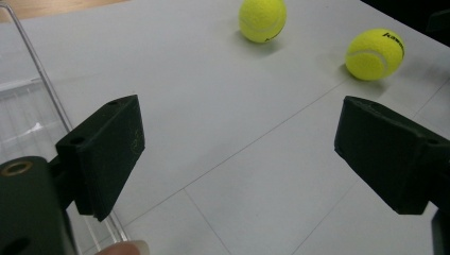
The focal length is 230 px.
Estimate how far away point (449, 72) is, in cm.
38.0
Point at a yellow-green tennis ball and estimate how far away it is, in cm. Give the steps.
Position in the image: (376, 51)
Edge pixels: (375, 29), (375, 79)
Apparent span = 79 - 29 = 50 px
True span: about 6.2 cm
Distance = focal length * true span / apparent span = 230 * 6.2 / 50 = 28.5 cm
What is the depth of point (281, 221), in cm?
18.7
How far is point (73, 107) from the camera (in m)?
0.22
